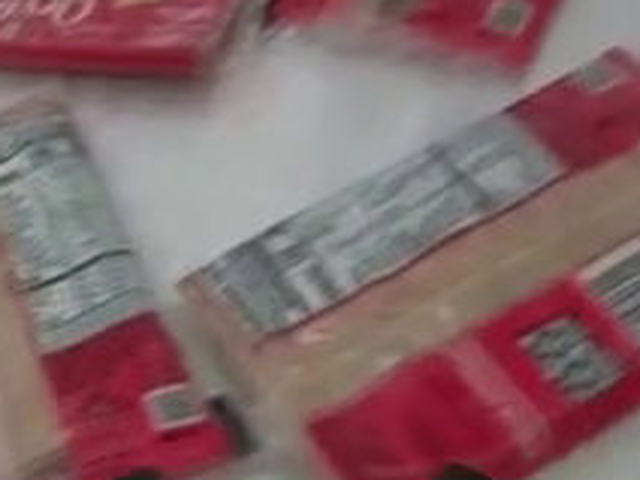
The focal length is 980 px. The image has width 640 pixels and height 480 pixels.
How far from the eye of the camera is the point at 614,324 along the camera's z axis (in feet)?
0.851

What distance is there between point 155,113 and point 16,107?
0.167 feet

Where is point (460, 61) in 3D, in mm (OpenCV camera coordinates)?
(46, -60, 350)

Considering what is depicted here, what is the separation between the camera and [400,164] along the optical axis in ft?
0.999

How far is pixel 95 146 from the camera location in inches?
13.40

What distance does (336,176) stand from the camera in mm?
321

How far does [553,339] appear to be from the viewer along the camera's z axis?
0.258 metres

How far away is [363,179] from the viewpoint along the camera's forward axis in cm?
30.3

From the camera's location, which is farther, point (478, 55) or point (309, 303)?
point (478, 55)

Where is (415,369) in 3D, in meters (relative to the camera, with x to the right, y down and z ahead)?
(0.024, 0.034, 0.255)

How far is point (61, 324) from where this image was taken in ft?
0.896

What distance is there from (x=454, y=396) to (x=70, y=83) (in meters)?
0.197

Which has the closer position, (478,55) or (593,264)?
(593,264)

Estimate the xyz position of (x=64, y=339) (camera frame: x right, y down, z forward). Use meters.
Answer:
(-0.072, 0.028, 0.270)

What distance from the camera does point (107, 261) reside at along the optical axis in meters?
0.287

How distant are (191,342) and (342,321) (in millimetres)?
44

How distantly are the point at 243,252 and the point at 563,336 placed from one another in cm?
9.3

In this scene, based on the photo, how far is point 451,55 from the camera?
0.350 meters

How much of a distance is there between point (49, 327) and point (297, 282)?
7.2cm

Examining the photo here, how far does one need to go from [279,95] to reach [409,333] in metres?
0.120
